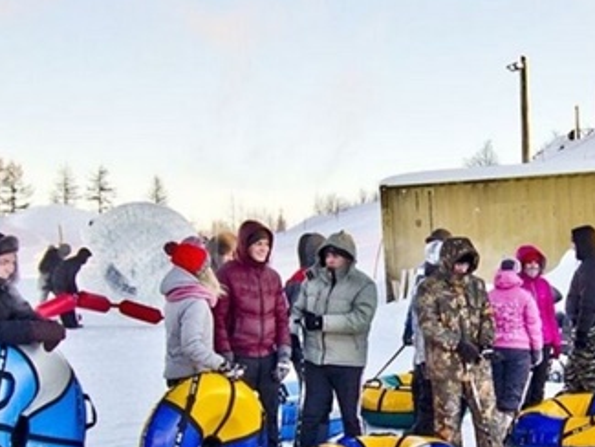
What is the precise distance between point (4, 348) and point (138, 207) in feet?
46.0

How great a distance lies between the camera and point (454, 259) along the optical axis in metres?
6.03

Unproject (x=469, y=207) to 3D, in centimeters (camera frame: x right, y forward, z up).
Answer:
(283, 1642, 26)

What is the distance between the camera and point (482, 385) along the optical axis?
244 inches

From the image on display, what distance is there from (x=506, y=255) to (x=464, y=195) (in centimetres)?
122

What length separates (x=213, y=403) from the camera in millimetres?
5100

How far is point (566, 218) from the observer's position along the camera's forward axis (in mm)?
15913

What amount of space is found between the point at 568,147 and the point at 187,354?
51.9 m

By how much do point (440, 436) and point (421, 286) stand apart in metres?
0.92

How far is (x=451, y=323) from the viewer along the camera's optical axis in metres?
6.02

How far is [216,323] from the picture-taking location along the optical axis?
19.1 feet

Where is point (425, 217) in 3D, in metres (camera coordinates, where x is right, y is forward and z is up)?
(2.14, 16.67, 0.11)

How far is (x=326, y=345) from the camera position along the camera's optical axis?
608cm

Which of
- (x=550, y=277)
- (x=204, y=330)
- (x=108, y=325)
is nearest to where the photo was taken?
(x=204, y=330)

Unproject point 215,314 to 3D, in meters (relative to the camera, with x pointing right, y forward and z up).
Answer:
(-0.49, 5.82, -0.54)

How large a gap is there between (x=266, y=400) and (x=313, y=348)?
1.47ft

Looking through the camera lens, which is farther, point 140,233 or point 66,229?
point 66,229

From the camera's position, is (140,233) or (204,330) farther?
(140,233)

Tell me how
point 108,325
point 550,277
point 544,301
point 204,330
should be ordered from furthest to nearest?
1. point 108,325
2. point 550,277
3. point 544,301
4. point 204,330

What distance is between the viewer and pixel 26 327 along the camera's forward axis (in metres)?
4.75

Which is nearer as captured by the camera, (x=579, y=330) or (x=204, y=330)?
(x=204, y=330)

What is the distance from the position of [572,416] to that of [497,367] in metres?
0.62

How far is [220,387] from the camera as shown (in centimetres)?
515
